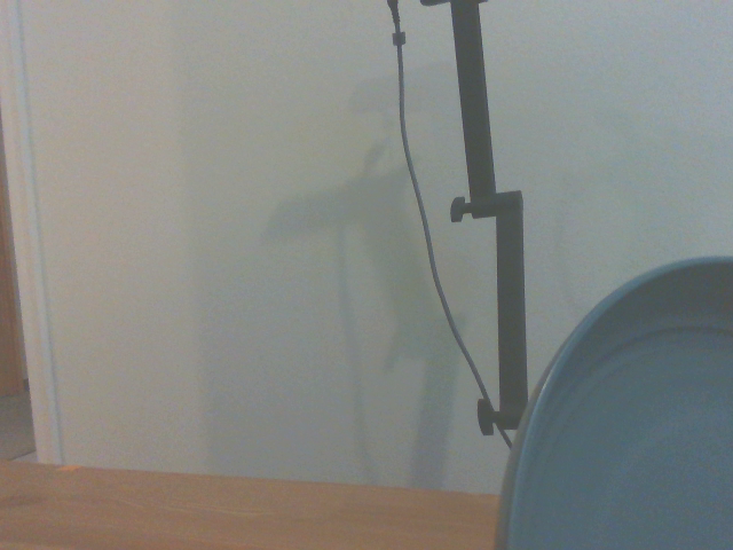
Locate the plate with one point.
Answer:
(631, 424)

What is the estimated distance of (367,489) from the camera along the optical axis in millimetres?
590

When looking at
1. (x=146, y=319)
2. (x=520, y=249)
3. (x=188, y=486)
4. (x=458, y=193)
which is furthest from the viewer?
(x=146, y=319)

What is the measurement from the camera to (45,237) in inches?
44.89

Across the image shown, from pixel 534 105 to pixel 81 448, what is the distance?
868 millimetres

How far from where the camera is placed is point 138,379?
1.08 m

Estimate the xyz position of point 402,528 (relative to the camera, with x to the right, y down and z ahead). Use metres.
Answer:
(0.026, 0.184, 0.505)

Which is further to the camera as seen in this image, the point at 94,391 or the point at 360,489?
the point at 94,391

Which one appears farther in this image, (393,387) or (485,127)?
(393,387)

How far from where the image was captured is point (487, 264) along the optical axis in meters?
0.84

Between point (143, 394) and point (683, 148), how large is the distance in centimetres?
81.7

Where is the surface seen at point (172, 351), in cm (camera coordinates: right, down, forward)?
(-29.1, 11.4, 104.6)

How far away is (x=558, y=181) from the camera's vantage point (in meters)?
0.81

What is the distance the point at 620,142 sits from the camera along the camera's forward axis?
77.7 centimetres

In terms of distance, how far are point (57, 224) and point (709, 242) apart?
0.94 m

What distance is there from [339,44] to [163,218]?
0.37 meters

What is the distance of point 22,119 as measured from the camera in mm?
1134

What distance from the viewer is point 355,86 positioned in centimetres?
90.3
